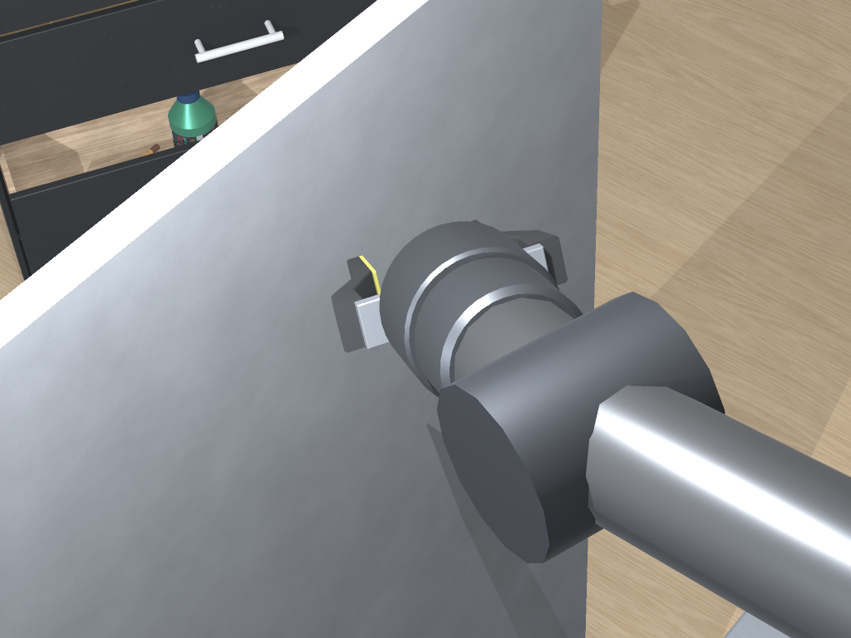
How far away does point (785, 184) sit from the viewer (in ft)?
8.743

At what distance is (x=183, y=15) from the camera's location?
226.5 centimetres

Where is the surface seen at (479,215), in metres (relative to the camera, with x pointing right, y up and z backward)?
(0.030, 0.058, -1.046)

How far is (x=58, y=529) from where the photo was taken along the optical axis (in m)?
0.859

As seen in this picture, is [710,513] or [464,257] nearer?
[710,513]

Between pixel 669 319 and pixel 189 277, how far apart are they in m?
0.256

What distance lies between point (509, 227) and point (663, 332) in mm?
407

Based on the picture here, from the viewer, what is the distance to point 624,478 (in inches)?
25.52

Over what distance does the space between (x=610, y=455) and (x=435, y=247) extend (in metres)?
0.184

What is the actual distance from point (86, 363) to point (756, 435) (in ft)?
1.033

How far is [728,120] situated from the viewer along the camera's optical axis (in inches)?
108.59

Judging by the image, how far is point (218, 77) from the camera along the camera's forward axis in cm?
235.1

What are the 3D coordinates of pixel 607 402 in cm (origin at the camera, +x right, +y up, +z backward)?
(6.4, -3.0, -66.4)

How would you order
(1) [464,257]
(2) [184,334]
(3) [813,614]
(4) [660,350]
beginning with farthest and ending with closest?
1. (2) [184,334]
2. (1) [464,257]
3. (4) [660,350]
4. (3) [813,614]

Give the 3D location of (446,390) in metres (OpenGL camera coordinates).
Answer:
(0.008, -0.026, -0.688)

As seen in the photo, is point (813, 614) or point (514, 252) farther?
point (514, 252)

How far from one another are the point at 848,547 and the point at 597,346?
128mm

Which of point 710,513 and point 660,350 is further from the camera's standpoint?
point 660,350

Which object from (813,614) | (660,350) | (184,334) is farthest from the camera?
(184,334)

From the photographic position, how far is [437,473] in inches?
45.57

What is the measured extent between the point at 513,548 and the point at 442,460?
1.490 ft

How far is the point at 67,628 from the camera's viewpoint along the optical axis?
90.3 cm

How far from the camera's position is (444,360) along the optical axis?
755mm
